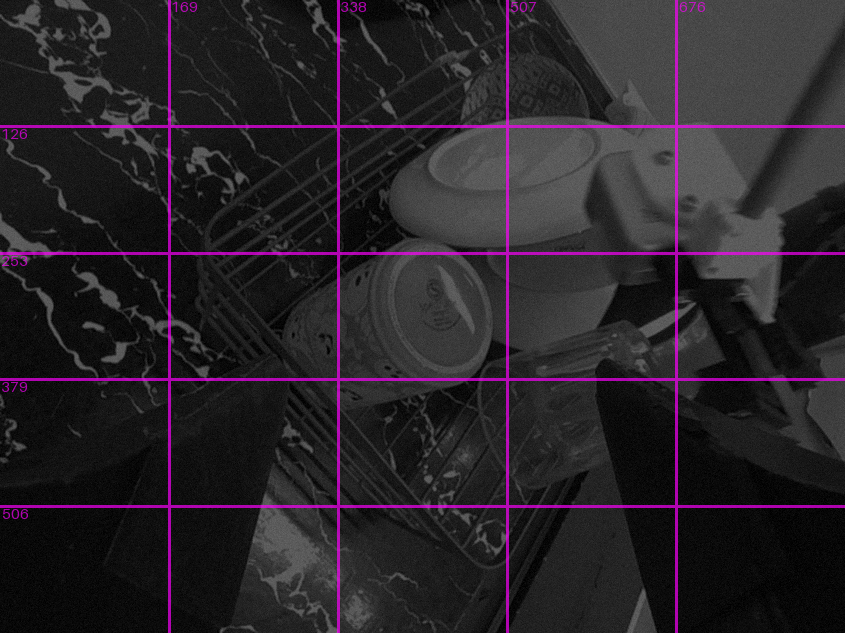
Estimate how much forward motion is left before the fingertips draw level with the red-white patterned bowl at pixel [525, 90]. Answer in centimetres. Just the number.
40.9

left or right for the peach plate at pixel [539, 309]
right

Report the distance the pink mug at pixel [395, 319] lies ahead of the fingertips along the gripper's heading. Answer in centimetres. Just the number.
9.5

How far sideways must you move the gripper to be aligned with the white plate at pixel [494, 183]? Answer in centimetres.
3.2 right

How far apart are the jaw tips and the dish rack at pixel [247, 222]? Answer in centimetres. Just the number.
29.4

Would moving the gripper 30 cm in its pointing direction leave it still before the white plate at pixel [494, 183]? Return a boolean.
False

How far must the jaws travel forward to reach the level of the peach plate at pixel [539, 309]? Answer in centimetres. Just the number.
16.2

